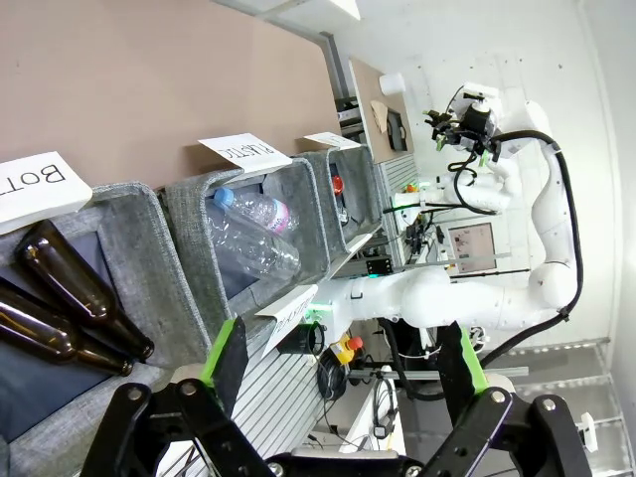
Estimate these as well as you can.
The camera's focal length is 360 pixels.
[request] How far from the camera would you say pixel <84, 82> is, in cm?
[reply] Seen from the camera, pixel <84, 82> lies at a depth of 32.3 cm.
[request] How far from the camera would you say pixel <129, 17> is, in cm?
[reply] Seen from the camera, pixel <129, 17> lies at a depth of 36.8 cm.
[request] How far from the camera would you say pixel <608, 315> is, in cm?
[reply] Seen from the camera, pixel <608, 315> lies at a depth of 260.6 cm.
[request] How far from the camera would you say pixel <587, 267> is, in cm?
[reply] Seen from the camera, pixel <587, 267> lies at a depth of 260.8 cm.
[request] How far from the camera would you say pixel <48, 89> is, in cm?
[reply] Seen from the camera, pixel <48, 89> lies at a depth of 27.8 cm.
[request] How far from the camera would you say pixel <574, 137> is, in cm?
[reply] Seen from the camera, pixel <574, 137> lies at a depth of 235.2 cm.
